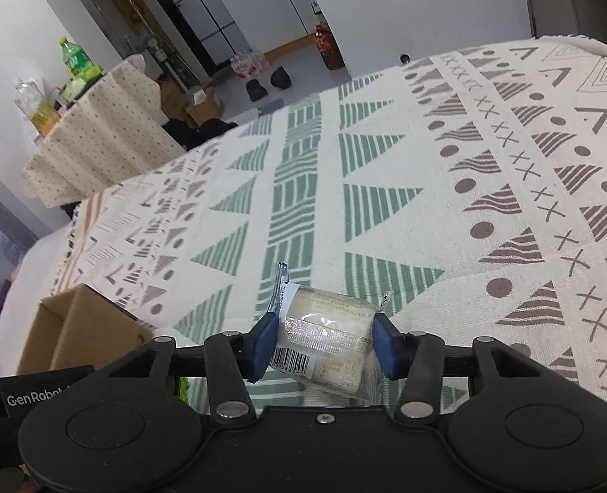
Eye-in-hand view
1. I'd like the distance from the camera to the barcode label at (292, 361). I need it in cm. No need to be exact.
13 cm.
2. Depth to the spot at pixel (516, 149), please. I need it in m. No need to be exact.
0.22 m.
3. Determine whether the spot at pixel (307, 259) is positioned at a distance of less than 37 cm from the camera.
Yes.
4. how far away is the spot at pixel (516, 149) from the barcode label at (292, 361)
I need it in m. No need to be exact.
0.25 m.
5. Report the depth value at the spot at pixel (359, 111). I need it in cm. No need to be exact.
36 cm.
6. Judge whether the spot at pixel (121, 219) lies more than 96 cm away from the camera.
No.
